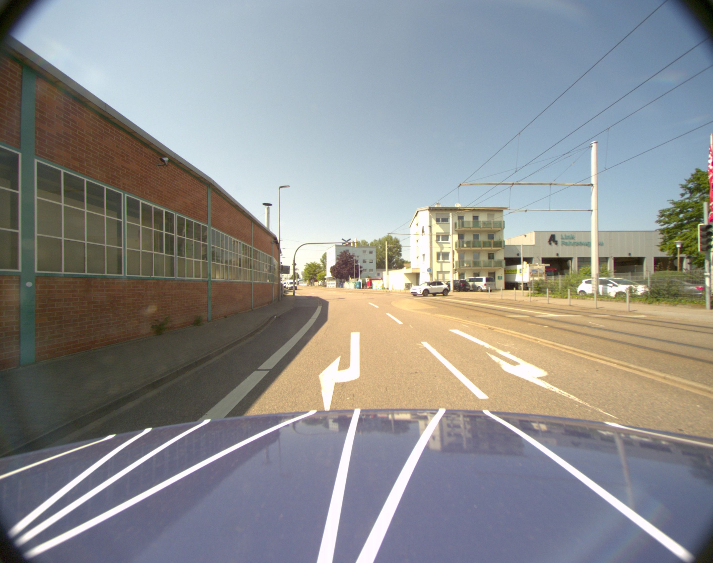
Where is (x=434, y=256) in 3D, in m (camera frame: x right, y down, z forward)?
(10.93, -4.00, 35.71)

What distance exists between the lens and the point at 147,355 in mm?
5527

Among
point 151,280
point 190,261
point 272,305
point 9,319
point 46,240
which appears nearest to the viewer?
point 9,319

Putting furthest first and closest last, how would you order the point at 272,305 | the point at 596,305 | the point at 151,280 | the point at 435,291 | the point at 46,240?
the point at 435,291 > the point at 272,305 > the point at 596,305 > the point at 151,280 > the point at 46,240

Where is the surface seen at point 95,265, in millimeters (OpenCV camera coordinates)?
(-6224, -452, 5929)

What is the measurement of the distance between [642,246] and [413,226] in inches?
1312

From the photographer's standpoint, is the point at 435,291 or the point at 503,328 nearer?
the point at 503,328

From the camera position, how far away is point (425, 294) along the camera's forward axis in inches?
954

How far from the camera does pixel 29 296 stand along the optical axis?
422 cm

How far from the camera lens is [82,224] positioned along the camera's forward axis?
5.68 meters

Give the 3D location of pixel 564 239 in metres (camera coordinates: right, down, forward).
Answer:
(30.16, -6.61, 36.56)

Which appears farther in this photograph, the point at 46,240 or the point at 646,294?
the point at 646,294

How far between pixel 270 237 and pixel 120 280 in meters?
13.2

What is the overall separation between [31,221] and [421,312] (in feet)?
41.7

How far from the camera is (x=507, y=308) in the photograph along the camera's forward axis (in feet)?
46.2

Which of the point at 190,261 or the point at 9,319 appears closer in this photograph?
the point at 9,319

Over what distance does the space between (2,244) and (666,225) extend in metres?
43.7

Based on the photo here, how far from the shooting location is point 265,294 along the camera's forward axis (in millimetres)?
16989

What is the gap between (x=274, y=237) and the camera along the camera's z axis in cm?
1898

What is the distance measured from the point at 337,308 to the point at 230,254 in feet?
24.3

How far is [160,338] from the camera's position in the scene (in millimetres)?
6859

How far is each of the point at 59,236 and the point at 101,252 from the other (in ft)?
2.79

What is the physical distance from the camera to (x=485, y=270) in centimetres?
3602
